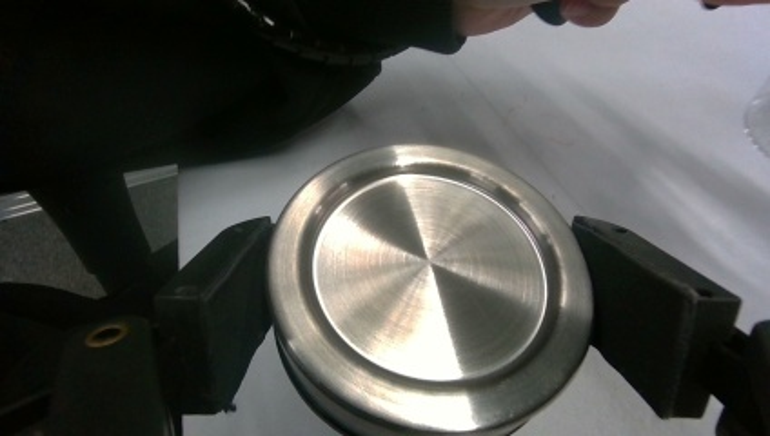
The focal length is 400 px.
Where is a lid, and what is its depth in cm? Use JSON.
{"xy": [431, 287], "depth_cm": 7.4}
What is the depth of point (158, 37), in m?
0.18
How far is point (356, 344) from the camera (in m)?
0.07
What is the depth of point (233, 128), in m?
0.22
